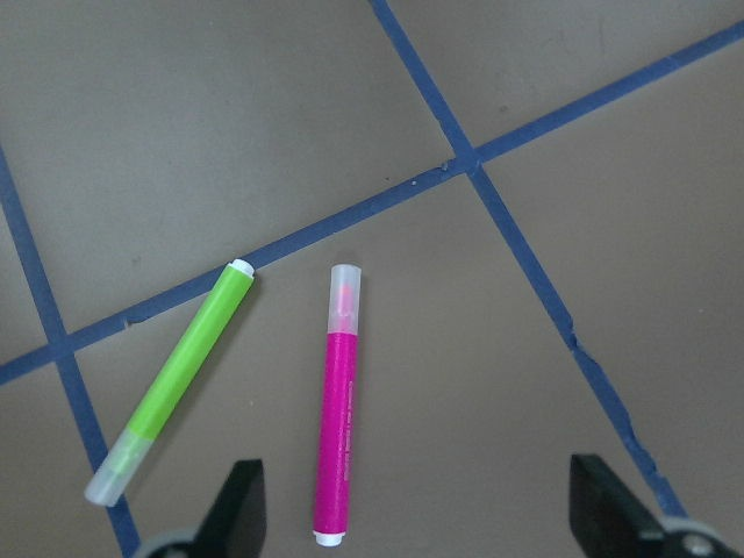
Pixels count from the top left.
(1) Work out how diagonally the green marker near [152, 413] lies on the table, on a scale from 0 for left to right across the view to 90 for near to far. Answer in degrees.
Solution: 61 degrees.
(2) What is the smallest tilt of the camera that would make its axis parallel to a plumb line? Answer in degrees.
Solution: 13 degrees.
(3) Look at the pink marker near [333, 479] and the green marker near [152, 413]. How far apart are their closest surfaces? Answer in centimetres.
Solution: 4 cm.
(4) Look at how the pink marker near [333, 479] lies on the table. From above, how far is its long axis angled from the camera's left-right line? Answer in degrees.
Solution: 87 degrees.
